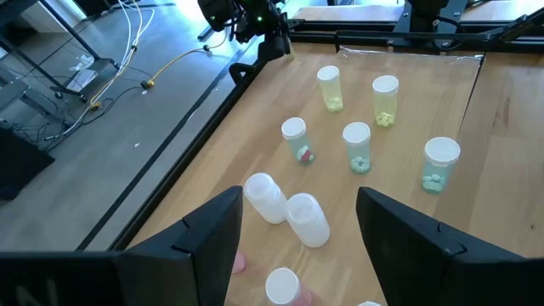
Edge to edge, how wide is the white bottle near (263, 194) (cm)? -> Around 3.1cm.
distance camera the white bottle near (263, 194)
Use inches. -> Around 10.5in.
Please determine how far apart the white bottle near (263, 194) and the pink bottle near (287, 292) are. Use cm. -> Around 9.2cm.
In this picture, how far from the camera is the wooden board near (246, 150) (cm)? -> Around 58.6cm.
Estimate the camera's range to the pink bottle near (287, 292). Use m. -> Around 0.206m.
